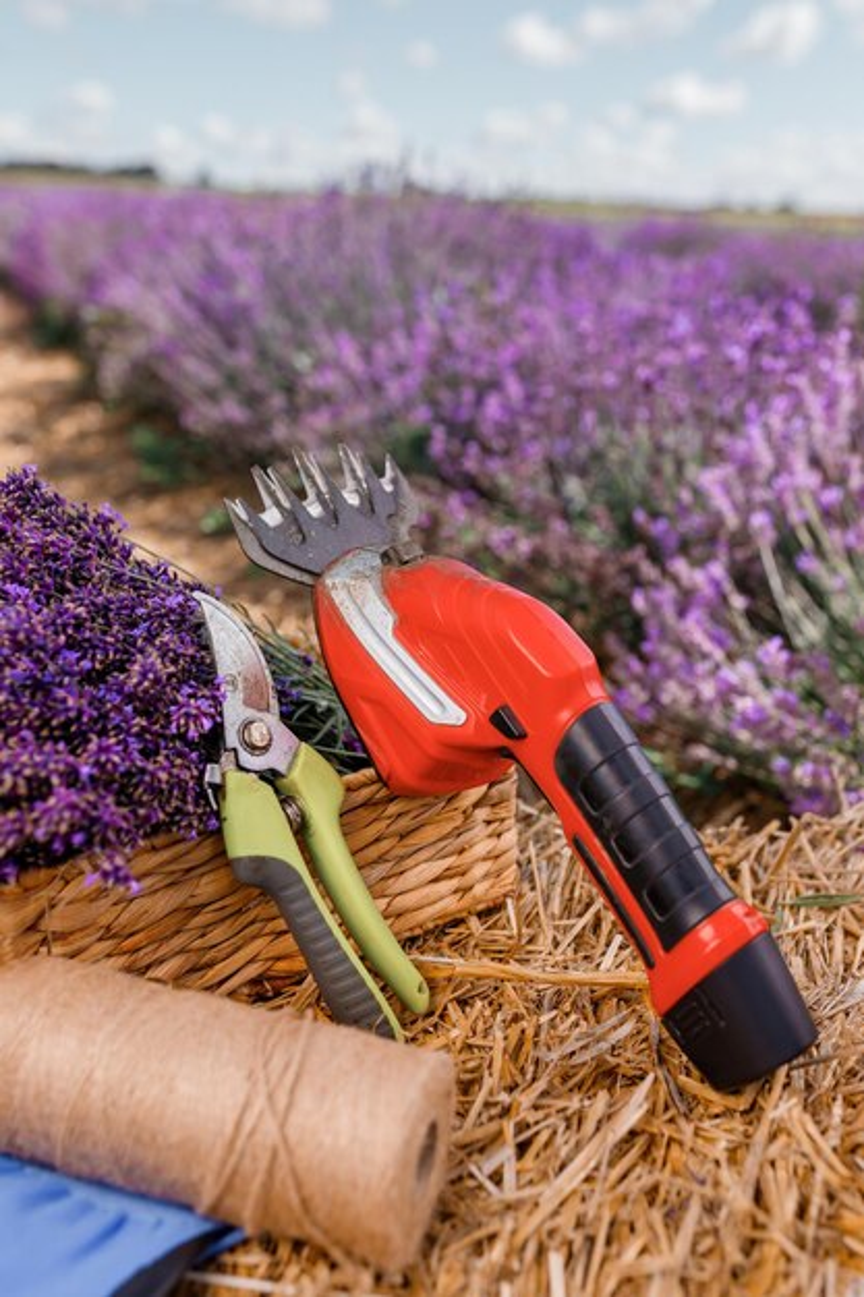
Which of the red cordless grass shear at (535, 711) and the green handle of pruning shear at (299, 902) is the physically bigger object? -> the red cordless grass shear
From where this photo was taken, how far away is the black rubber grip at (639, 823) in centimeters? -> 73.8 centimetres
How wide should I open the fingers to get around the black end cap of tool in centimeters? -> 5.3 centimetres
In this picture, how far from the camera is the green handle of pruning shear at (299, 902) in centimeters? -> 77.7 centimetres
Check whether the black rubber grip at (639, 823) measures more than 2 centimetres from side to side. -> yes
